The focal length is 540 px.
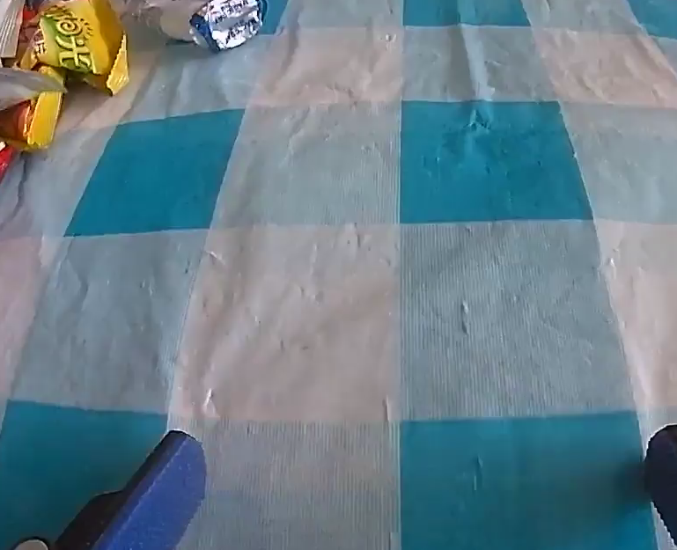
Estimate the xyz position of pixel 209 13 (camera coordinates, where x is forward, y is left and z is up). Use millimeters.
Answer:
(202, 57, 107)

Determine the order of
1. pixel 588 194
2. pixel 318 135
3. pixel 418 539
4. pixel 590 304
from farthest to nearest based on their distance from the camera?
1. pixel 318 135
2. pixel 588 194
3. pixel 590 304
4. pixel 418 539

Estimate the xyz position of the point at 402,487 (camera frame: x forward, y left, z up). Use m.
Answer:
(0.111, -0.013, -0.046)

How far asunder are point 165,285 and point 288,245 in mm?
37

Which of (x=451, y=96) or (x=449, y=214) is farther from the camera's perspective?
(x=451, y=96)

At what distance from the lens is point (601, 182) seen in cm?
15.3

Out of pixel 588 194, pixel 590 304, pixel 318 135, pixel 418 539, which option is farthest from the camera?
pixel 318 135

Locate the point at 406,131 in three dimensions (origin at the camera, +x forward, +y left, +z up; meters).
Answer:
(0.175, -0.022, 0.048)

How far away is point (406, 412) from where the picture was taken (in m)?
0.121

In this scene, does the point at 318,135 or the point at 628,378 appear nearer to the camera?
the point at 628,378

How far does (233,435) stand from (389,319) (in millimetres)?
48

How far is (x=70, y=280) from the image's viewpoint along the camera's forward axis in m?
0.157

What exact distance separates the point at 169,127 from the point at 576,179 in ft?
0.478

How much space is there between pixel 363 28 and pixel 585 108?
0.334 feet

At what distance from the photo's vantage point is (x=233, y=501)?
0.372 feet

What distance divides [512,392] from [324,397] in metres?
0.044

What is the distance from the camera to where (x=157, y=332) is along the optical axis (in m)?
0.142

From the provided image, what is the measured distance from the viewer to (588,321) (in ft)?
0.416

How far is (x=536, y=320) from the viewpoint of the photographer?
12.9 centimetres

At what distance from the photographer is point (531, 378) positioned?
0.121m

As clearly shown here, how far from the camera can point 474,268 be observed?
140mm

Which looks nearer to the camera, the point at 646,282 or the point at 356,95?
the point at 646,282

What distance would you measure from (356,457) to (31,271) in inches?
4.88
